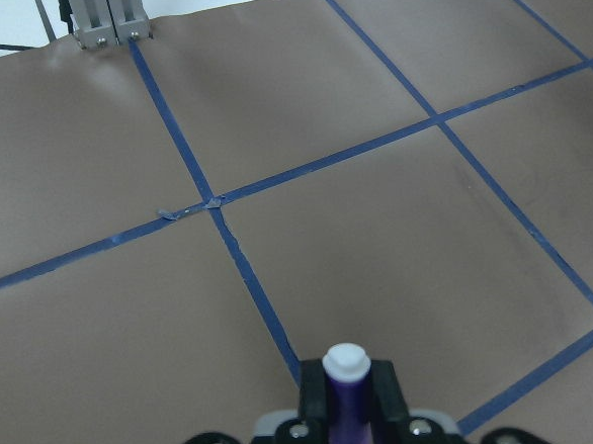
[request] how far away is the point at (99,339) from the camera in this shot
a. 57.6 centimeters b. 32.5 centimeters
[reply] b.
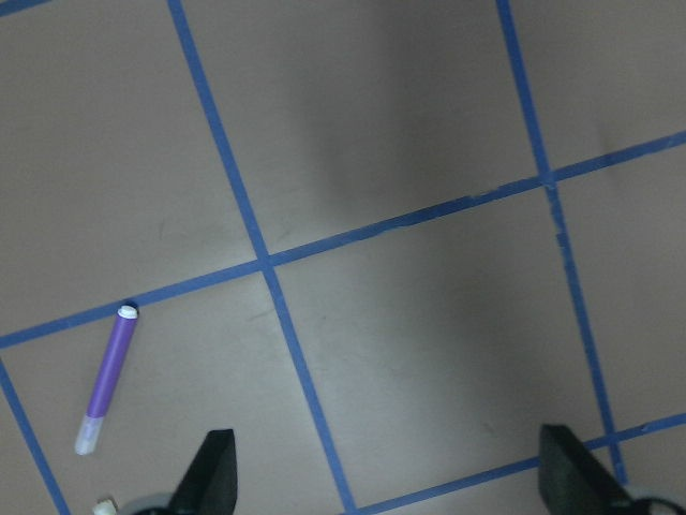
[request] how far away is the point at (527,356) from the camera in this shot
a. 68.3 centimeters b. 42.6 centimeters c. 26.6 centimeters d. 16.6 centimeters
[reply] b.
